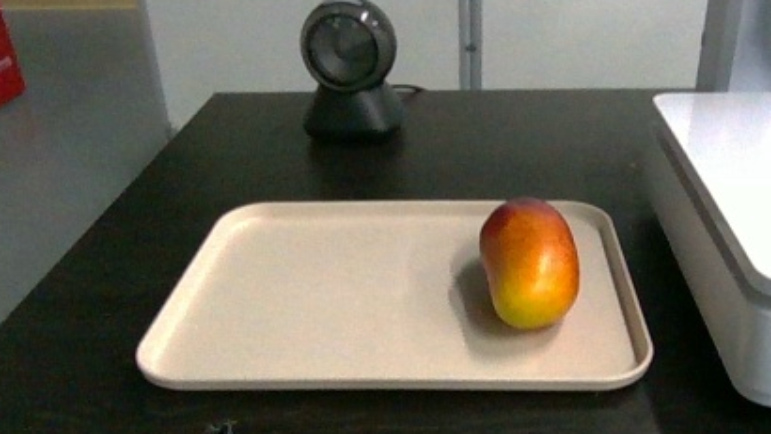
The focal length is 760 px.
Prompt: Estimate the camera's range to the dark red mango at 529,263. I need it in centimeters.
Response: The dark red mango at 529,263 sits about 45.1 centimeters away.

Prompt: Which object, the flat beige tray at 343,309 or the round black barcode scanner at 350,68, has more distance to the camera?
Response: I'd go with the round black barcode scanner.

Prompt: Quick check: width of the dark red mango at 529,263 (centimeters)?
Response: Maybe 5.8 centimeters.

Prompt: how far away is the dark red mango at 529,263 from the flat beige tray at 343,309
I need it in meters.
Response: Best guess: 0.129 meters.

